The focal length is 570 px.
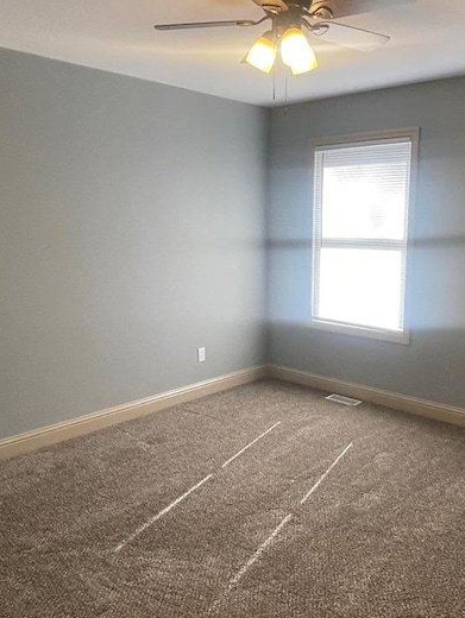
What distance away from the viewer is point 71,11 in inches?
104

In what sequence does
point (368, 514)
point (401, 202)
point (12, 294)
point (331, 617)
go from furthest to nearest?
point (401, 202) > point (12, 294) > point (368, 514) > point (331, 617)

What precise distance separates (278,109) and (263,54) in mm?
2718

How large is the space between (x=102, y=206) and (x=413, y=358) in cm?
247

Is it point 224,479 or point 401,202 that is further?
point 401,202

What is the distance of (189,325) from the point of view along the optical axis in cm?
453

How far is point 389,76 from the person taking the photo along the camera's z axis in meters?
3.81

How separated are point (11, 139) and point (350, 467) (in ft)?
9.00

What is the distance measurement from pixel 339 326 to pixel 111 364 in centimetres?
185

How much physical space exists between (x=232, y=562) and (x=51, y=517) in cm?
96

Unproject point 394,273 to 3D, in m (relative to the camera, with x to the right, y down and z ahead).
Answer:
(1.24, -0.27, 4.30)

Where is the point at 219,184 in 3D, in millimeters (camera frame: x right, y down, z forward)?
(-100, -998, 4603)

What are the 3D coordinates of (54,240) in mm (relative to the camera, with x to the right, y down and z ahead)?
(-1108, -427, 3632)

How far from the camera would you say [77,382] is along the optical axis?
385cm

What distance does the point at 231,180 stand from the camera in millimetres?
4696

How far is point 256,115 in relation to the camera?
4.86m

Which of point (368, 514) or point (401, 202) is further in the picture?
point (401, 202)

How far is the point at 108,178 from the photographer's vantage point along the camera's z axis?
3867 millimetres

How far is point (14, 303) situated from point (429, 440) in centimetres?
276

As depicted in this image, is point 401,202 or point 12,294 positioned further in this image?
point 401,202

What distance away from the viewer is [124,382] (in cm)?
413

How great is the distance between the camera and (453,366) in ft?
13.1

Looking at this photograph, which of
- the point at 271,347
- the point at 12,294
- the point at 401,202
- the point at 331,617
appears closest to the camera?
the point at 331,617
